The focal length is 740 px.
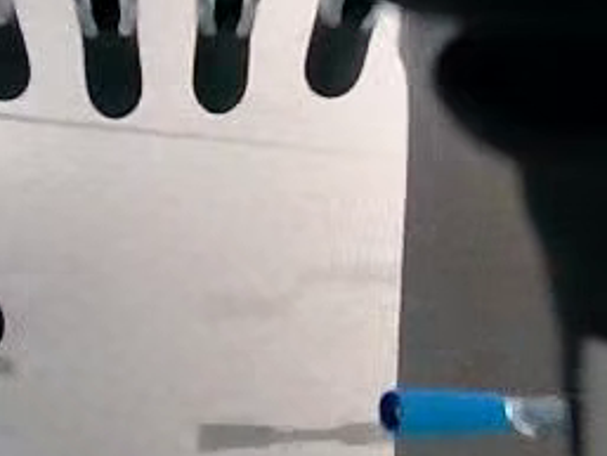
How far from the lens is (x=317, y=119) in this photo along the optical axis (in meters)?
0.81

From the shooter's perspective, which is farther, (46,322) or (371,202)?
(371,202)

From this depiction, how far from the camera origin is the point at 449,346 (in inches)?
35.42

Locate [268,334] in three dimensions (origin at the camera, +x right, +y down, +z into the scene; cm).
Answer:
(-3.8, 10.9, 75.4)

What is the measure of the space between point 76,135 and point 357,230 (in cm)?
32.5

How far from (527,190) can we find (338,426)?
0.74 m

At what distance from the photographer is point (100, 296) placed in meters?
0.65

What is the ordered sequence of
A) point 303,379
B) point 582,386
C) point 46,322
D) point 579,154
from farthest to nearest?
point 303,379
point 46,322
point 582,386
point 579,154

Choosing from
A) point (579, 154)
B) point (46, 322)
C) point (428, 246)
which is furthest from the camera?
point (428, 246)

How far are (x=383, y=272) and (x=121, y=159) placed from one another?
1.076 ft

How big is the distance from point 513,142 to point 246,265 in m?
0.67

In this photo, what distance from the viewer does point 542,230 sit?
9.0cm

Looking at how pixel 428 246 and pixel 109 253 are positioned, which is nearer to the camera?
pixel 109 253

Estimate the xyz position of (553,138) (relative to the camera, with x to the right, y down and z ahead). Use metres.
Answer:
(0.024, -0.008, 0.078)

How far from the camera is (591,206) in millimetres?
81

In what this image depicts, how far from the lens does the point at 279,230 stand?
30.38 inches

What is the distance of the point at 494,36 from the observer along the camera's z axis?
7.6 centimetres

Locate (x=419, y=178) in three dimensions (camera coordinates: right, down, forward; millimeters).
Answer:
(125, -53, 879)

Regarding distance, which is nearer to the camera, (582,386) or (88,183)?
(582,386)

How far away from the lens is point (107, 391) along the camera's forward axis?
0.65 meters

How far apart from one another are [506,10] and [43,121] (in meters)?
0.62

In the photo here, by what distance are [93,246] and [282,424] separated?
0.899ft

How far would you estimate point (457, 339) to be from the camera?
907 millimetres
